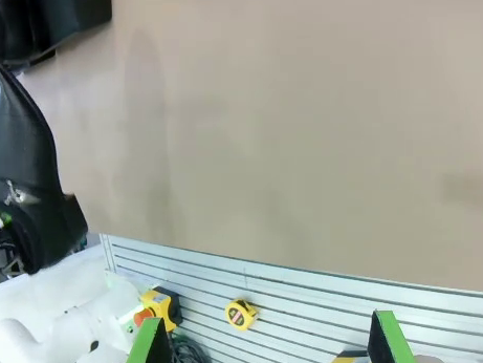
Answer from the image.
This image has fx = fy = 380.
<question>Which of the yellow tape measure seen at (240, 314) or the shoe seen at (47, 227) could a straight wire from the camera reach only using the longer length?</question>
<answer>the yellow tape measure</answer>
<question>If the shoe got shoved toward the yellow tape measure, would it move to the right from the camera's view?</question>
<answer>yes</answer>
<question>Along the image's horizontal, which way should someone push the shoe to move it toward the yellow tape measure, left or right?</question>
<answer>right</answer>
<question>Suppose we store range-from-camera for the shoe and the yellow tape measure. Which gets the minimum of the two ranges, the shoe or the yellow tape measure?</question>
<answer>the shoe</answer>
